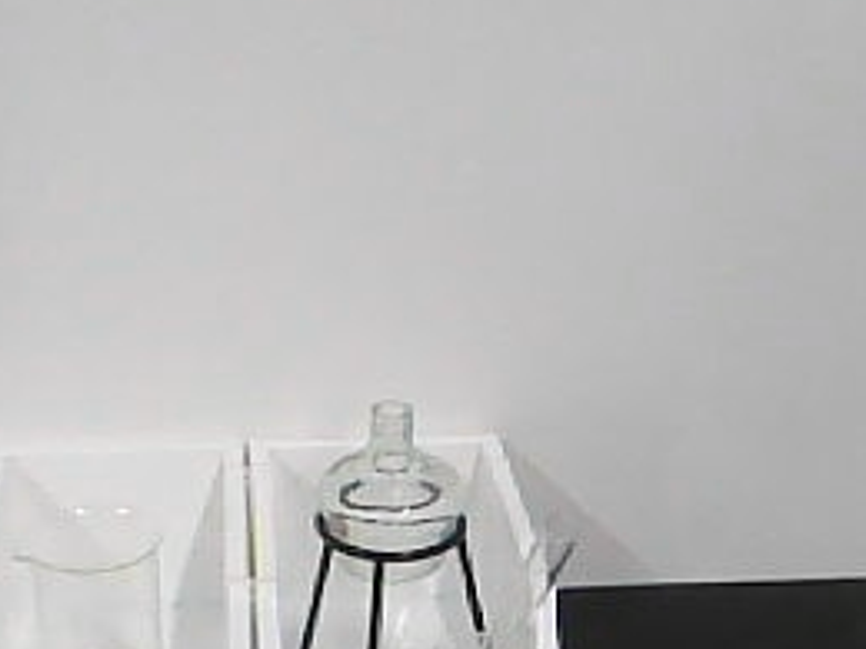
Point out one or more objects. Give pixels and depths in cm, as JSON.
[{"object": "round glass flask", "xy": [374, 497], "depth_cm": 88.8}, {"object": "small glass beaker right bin", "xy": [524, 614], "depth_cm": 83.8}]
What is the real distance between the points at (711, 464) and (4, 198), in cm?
46.0
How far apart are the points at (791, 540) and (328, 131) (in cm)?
40.1
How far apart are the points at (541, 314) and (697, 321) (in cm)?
9.5
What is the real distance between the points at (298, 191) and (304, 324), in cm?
8.2
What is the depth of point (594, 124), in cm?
93.9
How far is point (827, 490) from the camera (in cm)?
104.6
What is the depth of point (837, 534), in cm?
106.1
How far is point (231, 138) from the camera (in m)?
0.928
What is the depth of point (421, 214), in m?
0.957
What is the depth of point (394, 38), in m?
0.913
